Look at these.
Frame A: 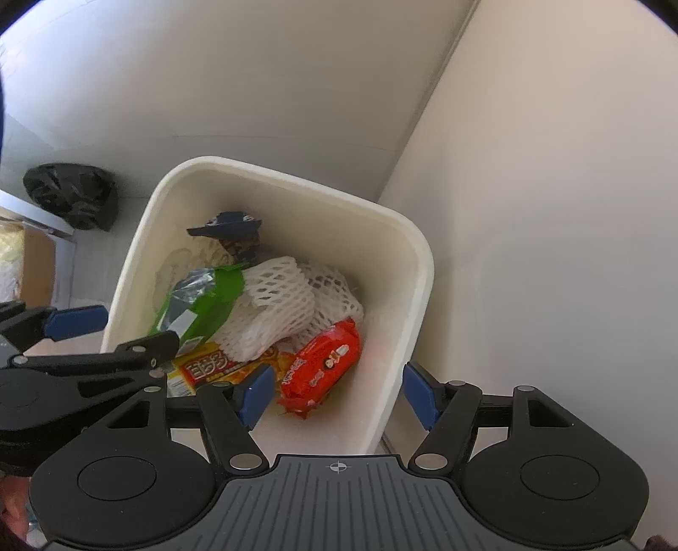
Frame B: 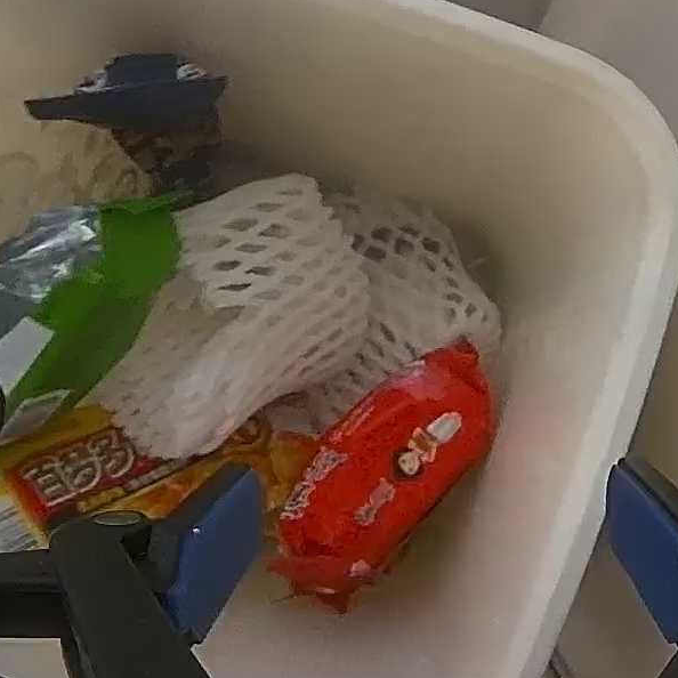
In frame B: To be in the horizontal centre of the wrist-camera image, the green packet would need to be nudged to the right.
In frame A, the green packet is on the left.
